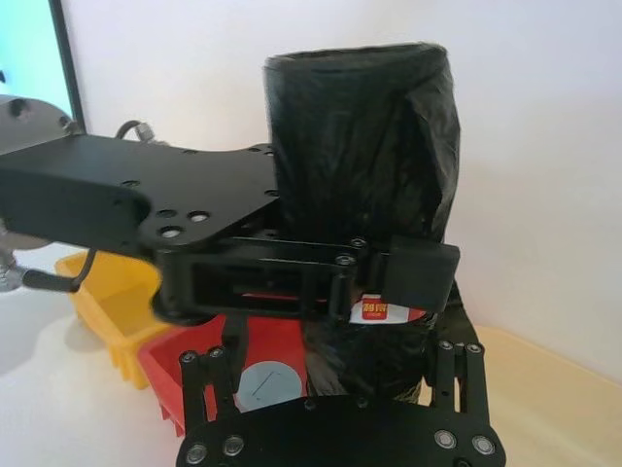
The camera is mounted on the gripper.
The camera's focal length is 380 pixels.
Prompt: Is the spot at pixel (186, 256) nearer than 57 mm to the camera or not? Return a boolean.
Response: false

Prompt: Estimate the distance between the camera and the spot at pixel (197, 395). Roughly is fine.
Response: 114 mm

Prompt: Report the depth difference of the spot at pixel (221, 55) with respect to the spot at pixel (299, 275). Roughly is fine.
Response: 392 mm

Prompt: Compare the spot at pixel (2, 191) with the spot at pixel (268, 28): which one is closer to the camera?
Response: the spot at pixel (2, 191)

